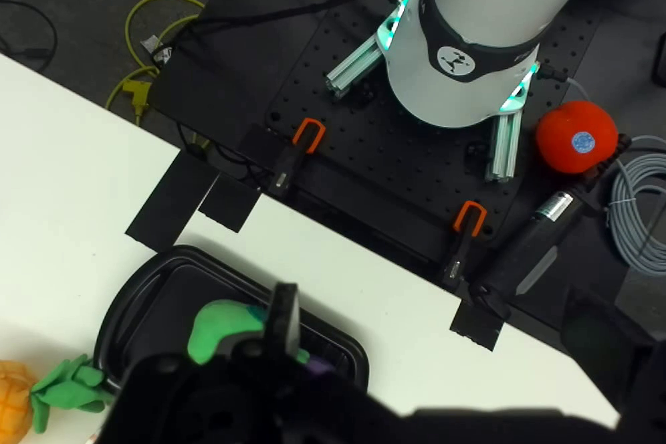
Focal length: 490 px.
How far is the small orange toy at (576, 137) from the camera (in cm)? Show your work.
Real span ≈ 7.8 cm
Opposite edges: (559, 106), (593, 166)
Span in pixels = √((593 − 559)² + (166 − 106)²) = 69 px
Depth = focal length × real span / span in pixels = 490 × 7.8 / 69 = 55.4 cm
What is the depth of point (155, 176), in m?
0.525
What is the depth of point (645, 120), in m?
0.615
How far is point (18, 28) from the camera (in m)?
1.384
